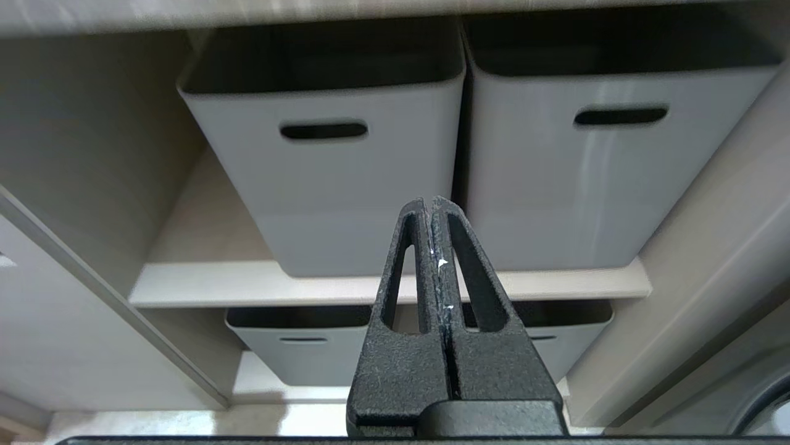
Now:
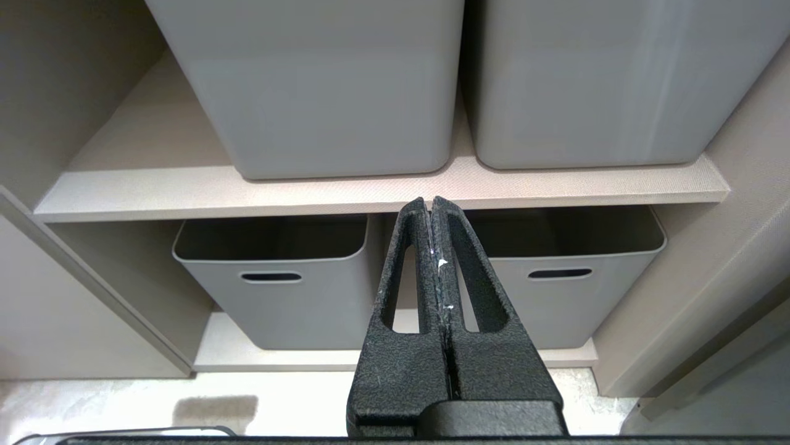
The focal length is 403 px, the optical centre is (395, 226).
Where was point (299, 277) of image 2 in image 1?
[325, 339]
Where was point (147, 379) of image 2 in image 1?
[190, 410]
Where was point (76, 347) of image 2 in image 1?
[138, 388]
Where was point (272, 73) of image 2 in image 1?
[316, 222]
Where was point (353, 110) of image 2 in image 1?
[373, 240]
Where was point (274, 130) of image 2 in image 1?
[314, 249]
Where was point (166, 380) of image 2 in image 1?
[206, 411]
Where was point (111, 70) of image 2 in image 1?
[173, 172]
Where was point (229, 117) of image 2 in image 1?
[282, 243]
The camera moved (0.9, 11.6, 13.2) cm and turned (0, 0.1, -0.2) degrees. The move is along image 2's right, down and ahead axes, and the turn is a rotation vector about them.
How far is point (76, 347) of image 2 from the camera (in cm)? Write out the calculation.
Match in image 1: (138, 388)
Lens distortion: small
Without the rotation = (138, 388) rotated by (0, -0.1, 0.2) degrees = (136, 387)
Parallax in x = 136 − 76 = 60 px
Pixels from centre = 136 − 395 = -259 px
Depth = (focal length × move right − pixels from centre × move ahead) / parallax = (403 × 0.9 − (-259) × 13.2) / 60 = (362.7 − (-3418.8)) / 60 = 3781.5 / 60 = 63.0 cm
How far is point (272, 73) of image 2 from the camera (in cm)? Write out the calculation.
Match in image 1: (316, 222)
Lens distortion: small
Without the rotation = (316, 222) rotated by (0, -0.1, 0.2) degrees = (315, 222)
Parallax in y = 222 − 73 = 149 px
Pixels from centre = 222 − 226 = -4 px
Depth = (focal length × move down − pixels from centre × move ahead) / parallax = (403 × 11.6 − (-4) × 13.2) / 149 = (4674.8 − (-52.8)) / 149 = 4727.6 / 149 = 31.7 cm
